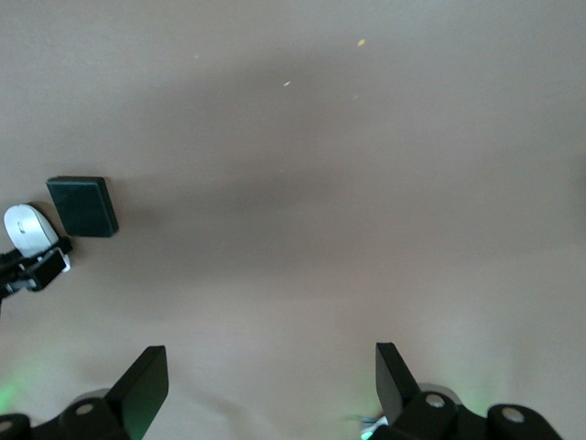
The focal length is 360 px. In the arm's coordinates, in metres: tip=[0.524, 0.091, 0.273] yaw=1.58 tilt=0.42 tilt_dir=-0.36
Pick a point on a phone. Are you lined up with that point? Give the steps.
Phone: pixel (82, 205)
Where the gripper would land: (320, 158)
Error right in the image ≈ -0.302 m
Error up in the image ≈ -0.066 m
Image right, in the arm's axes = (cos(yaw), sin(yaw)) = (cos(1.58), sin(1.58)) = (-0.009, 1.000)
Image up, in the arm's axes = (-sin(yaw), cos(yaw)) = (-1.000, -0.009)
Move = error right × image right + error up × image up = -0.302 × (-0.009, 1.000) + (-0.066) × (-1.000, -0.009) = (0.069, -0.301) m
Target = tip + move = (0.524, 0.091) + (0.069, -0.301) = (0.593, -0.210) m
Length of the move = √(0.069² + (-0.301)²) = 0.309 m
Lined up (within 0.02 m)? 0.309 ≥ 0.02, so no
